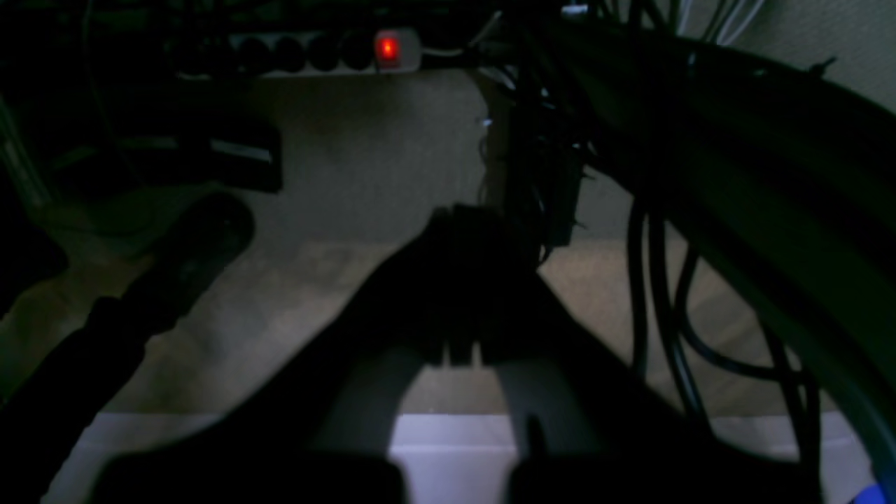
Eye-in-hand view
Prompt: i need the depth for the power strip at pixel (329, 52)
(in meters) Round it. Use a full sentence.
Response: The power strip at pixel (329, 52) has a depth from the camera of 0.47 meters.

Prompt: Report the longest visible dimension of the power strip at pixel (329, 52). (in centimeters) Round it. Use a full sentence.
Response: The true length of the power strip at pixel (329, 52), not its pixel size, is 23 centimeters.

